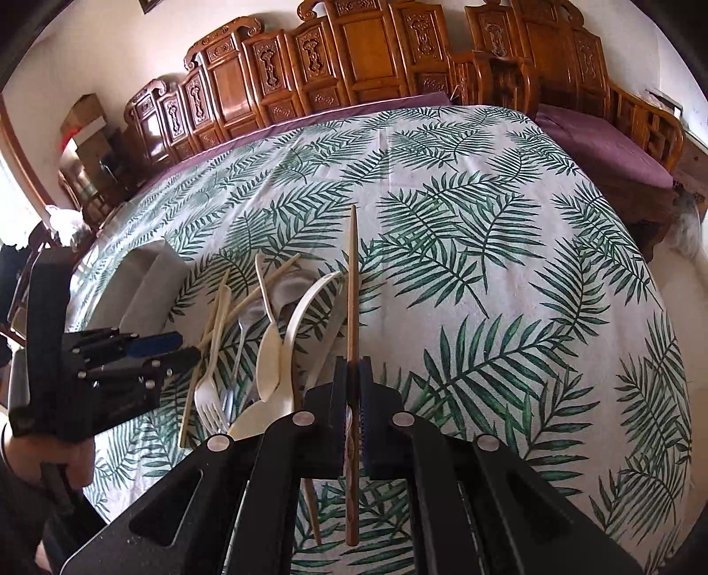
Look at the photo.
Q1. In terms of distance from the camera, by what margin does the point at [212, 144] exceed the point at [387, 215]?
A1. 36.7in

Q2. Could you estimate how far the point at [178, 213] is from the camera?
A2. 17.8in

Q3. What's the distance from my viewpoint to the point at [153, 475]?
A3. 6.2in

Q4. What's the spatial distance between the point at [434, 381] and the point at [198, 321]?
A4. 9.2in

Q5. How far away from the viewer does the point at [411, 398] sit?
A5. 6.5in

